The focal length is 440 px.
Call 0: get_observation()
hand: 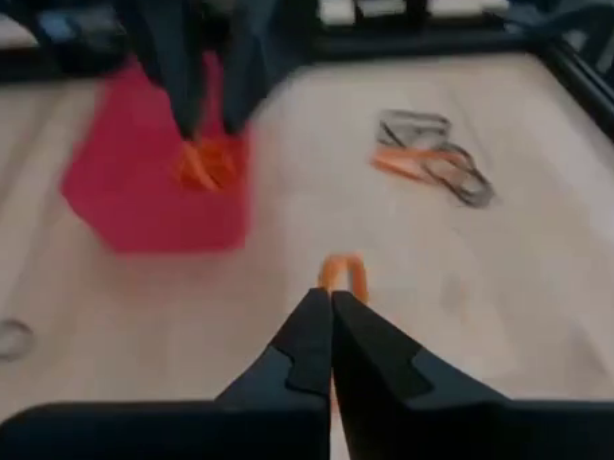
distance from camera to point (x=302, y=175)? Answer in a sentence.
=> The estimated depth of point (x=302, y=175) from the camera is 37.9 cm.
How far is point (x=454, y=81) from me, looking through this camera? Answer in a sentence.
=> In this image, the depth of point (x=454, y=81) is roughly 48.0 cm.
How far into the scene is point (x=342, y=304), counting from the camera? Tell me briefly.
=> Looking through the camera, point (x=342, y=304) is about 9.8 cm away.
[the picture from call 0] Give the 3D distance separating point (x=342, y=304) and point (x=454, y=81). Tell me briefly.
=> The Euclidean distance from point (x=342, y=304) to point (x=454, y=81) measures 44.9 cm.
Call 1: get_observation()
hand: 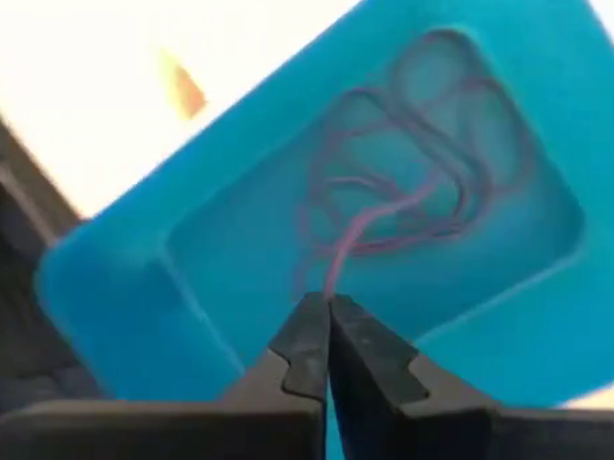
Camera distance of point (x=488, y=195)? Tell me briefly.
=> The depth of point (x=488, y=195) is 17.8 cm.
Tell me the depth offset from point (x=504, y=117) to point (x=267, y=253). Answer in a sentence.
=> Seen from the camera, point (x=267, y=253) lies further off than point (x=504, y=117) by about 2.9 cm.
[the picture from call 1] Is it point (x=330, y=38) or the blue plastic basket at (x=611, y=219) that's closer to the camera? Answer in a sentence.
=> Between point (x=330, y=38) and the blue plastic basket at (x=611, y=219), the one more in the foreground is point (x=330, y=38).
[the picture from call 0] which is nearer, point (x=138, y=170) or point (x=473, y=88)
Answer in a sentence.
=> Of point (x=138, y=170) and point (x=473, y=88), the one in front from the camera's view is point (x=138, y=170).
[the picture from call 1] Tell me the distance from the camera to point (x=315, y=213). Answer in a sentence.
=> The distance between the camera and point (x=315, y=213) comes out to 19.3 cm.
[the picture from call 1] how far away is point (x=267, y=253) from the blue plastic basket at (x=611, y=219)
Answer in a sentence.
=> The Euclidean distance from the blue plastic basket at (x=611, y=219) to point (x=267, y=253) measures 13.8 cm.
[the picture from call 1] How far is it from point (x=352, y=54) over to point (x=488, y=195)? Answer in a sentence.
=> Point (x=488, y=195) lies at a distance from point (x=352, y=54) of about 7.8 cm.
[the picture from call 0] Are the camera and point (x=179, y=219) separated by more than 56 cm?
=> No
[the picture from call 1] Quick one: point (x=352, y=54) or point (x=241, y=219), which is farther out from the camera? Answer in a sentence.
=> From the camera's viewpoint, the farther of point (x=241, y=219) and point (x=352, y=54) is point (x=241, y=219).
